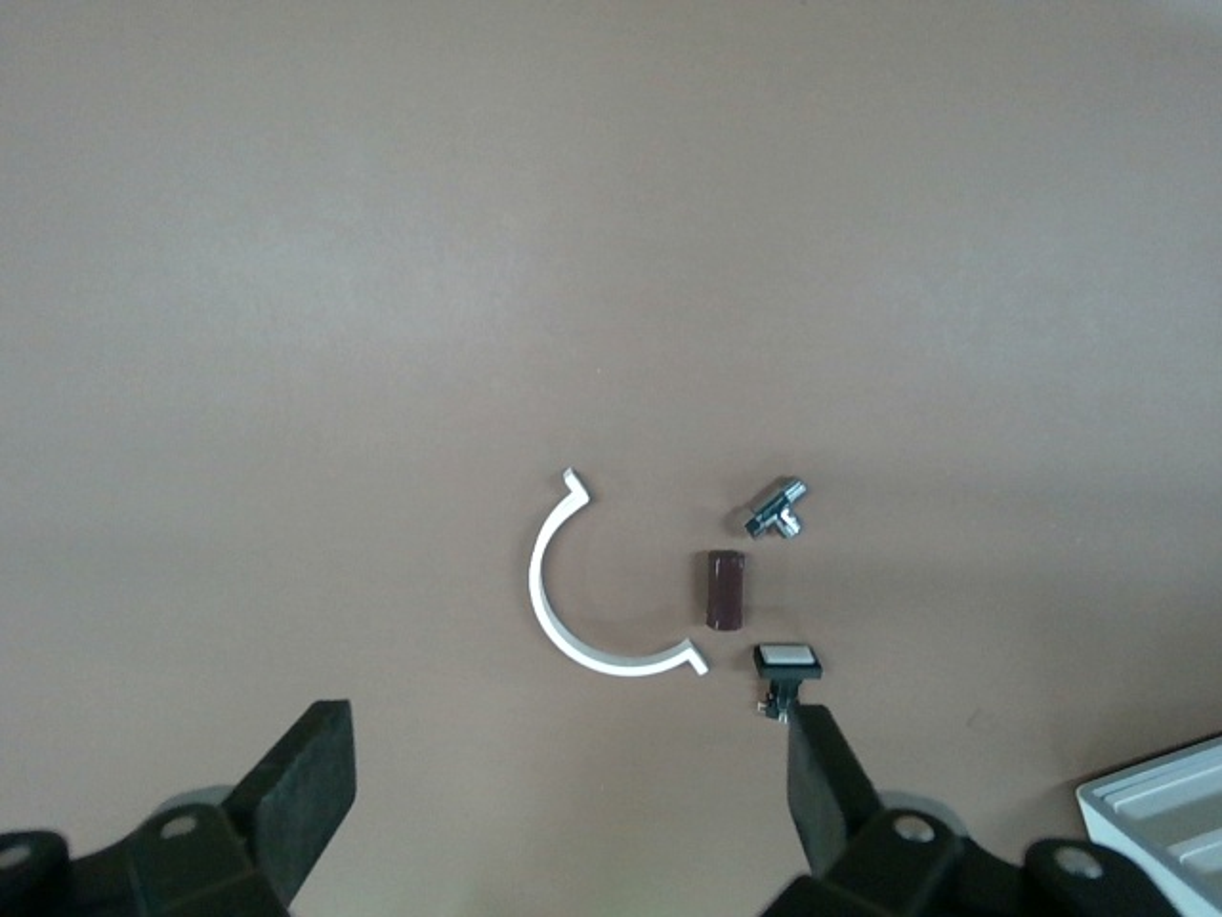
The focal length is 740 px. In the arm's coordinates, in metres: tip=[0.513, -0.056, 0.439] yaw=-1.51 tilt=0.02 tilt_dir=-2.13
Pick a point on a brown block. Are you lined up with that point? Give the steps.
Brown block: at (724, 589)
Where the gripper would land: (597, 490)
Error right in the image ≈ 0.100 m
Error up in the image ≈ -0.081 m
Image right, in the arm's axes = (cos(yaw), sin(yaw)) = (cos(-1.51), sin(-1.51)) = (0.061, -0.998)
Image up, in the arm's axes = (-sin(yaw), cos(yaw)) = (0.998, 0.061)
Move = error right * image right + error up * image up = 0.100 * (0.061, -0.998) + (-0.081) * (0.998, 0.061) = (-0.075, -0.105) m
Target = tip + move = (0.513, -0.056) + (-0.075, -0.105) = (0.438, -0.161) m
Distance to move = sqrt((-0.075)^2 + (-0.105)^2) = 0.129 m
Lined up (within 0.02 m)? 0.129 >= 0.02, so no
